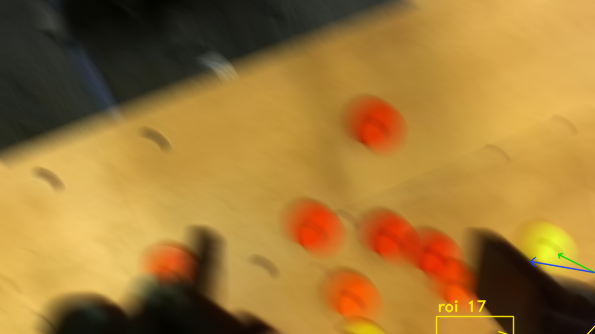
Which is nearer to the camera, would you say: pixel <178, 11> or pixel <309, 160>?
pixel <309, 160>

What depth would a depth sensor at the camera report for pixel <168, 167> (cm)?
34.2

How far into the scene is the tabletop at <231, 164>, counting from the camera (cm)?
35.4

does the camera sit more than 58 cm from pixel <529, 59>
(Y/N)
N

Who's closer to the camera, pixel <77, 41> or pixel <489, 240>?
pixel <489, 240>

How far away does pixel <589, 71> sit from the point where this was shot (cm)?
43.2

